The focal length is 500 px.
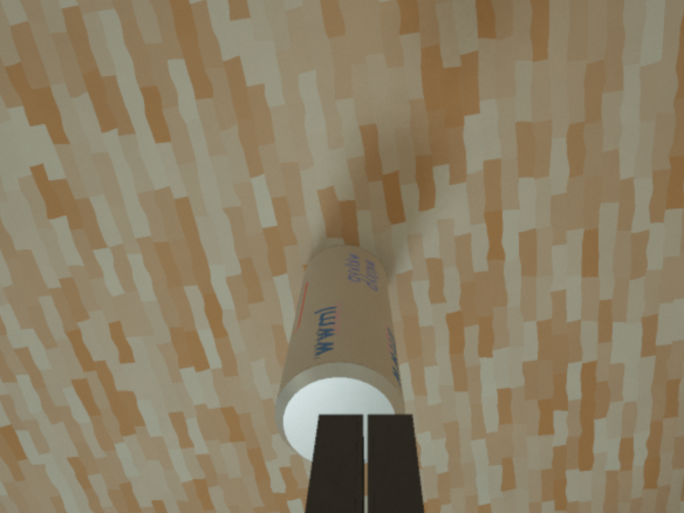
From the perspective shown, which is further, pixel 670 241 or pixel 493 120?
pixel 670 241

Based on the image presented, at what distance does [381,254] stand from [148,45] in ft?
0.584

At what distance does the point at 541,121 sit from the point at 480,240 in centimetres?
7.8

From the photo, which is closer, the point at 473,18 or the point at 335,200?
the point at 473,18

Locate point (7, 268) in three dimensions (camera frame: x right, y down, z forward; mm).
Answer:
(-215, 8, 326)

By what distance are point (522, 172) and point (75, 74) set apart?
0.854 feet

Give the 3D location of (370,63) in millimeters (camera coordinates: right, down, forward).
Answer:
(16, -106, 274)

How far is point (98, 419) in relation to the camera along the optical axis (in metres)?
0.372

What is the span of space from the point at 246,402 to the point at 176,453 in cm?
7.4

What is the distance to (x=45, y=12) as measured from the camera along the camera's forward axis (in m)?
0.268

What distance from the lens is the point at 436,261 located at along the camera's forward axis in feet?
1.042

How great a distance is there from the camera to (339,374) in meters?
0.192

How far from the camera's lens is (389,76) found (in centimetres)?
27.6

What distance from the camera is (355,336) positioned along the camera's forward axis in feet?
0.697

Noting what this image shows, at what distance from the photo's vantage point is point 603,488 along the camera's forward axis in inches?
15.26

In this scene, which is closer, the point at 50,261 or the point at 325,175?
the point at 325,175

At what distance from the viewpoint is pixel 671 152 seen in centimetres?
28.8

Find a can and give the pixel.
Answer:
[339, 348]
